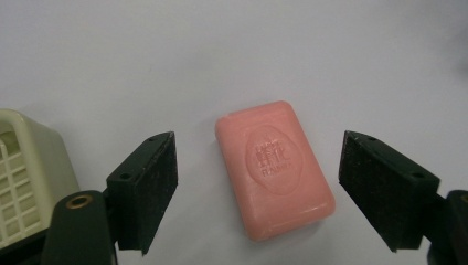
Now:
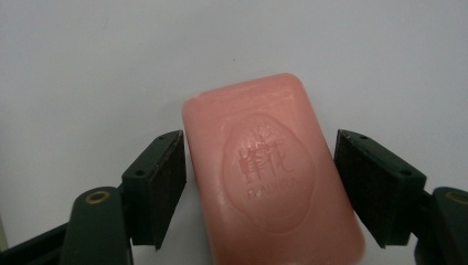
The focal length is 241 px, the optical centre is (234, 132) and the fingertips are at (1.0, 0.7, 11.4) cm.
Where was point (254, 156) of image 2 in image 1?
[265, 150]
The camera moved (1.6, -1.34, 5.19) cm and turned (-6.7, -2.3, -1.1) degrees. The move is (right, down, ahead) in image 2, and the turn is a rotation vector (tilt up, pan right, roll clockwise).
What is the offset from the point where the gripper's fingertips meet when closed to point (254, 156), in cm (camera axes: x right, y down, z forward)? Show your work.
Match in image 1: (265, 150)
Lens distortion: small
Without the rotation = (265, 150) rotated by (6.7, 2.3, 1.1) degrees = (275, 122)
Disparity in y = 122 − 156 = -34 px
Pixels from centre = 122 − 132 = -10 px
Depth = (focal length × move down − pixels from centre × move ahead) / disparity = (241 × (-1.34) − (-10) × 5.19) / (-34) = (-322.94 − (-51.9)) / (-34) = -271.04 / (-34) = 8.0 cm
Right of the camera = (x − centre x) × depth / focal length = (254 − 234) × 8.0 / 241 = 0.7 cm
Down from the camera = (y − centre y) × depth / focal length = (156 − 132) × 8.0 / 241 = 0.8 cm
Offset = (right, down, depth) − fingertips = (0.7, 0.8, 8.0) − (1.0, 0.7, 11.4) = (-0.3, 0.1, -3.4) cm
Is that point where the fingertips would close? maybe
